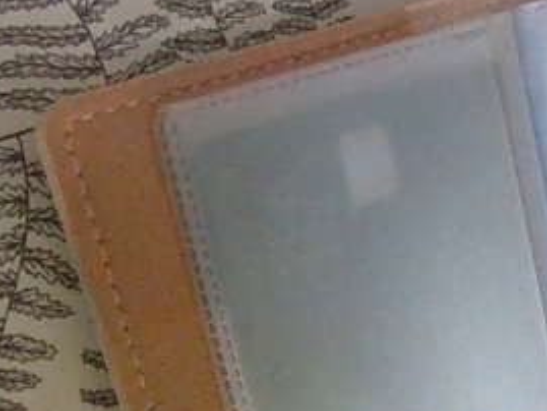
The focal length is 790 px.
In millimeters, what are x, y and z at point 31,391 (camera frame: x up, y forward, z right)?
(-25, 106, -32)

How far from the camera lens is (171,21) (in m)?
0.11

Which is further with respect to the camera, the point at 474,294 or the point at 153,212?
the point at 474,294

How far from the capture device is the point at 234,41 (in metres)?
0.12

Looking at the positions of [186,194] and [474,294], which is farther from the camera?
[474,294]

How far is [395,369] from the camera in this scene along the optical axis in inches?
4.77

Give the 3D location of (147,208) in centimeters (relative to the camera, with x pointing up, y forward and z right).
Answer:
(0.0, 10.4, -1.7)

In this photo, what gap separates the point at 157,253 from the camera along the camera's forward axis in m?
0.10

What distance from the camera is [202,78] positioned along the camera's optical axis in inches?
4.28

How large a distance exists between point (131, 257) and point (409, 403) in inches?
1.95

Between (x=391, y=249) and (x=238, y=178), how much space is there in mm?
27

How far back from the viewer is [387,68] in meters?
0.12

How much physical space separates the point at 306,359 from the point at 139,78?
46 mm

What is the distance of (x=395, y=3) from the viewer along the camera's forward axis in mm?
126

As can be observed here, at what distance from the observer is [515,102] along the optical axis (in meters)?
0.13

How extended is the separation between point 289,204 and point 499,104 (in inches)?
1.57

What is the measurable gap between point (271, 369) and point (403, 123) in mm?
41

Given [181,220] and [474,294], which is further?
[474,294]

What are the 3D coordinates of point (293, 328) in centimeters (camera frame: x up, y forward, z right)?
(-1.8, 11.4, 0.3)

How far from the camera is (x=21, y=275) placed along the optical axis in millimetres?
104

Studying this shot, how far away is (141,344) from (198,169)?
24 mm
